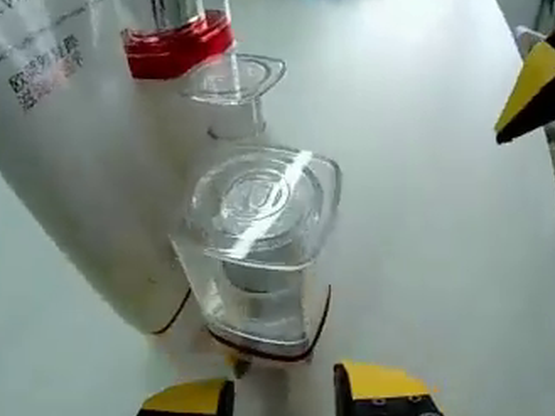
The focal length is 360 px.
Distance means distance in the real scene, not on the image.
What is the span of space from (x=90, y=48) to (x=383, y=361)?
168 millimetres

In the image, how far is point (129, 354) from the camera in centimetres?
15.9

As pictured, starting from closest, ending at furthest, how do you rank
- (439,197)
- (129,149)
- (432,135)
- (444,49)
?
(129,149) → (439,197) → (432,135) → (444,49)

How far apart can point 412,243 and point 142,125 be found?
16.3 centimetres

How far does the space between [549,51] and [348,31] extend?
1.256 feet

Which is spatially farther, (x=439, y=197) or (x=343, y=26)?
(x=343, y=26)

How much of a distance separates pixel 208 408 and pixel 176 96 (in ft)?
0.29

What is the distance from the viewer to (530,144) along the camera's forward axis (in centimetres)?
26.3

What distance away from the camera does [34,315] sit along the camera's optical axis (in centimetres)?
17.1

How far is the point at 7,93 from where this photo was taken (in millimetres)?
55

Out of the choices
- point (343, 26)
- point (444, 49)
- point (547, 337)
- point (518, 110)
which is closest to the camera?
point (518, 110)

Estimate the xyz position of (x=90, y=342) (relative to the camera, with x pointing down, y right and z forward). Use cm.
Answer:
(7.2, -10.0, 16.2)

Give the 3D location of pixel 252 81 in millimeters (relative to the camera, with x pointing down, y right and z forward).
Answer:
(-35, -7, 96)

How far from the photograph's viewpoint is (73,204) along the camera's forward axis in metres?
0.08

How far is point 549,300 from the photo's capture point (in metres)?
0.16

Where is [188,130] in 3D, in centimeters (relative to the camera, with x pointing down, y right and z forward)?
(-2.3, -2.7, 10.3)

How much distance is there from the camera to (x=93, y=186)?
8.4cm

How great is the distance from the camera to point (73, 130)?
74 millimetres

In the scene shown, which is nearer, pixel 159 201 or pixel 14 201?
pixel 159 201

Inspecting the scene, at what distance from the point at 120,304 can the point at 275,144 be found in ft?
0.60

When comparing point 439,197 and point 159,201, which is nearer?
point 159,201

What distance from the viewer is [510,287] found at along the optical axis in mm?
173

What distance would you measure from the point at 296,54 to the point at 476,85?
209mm
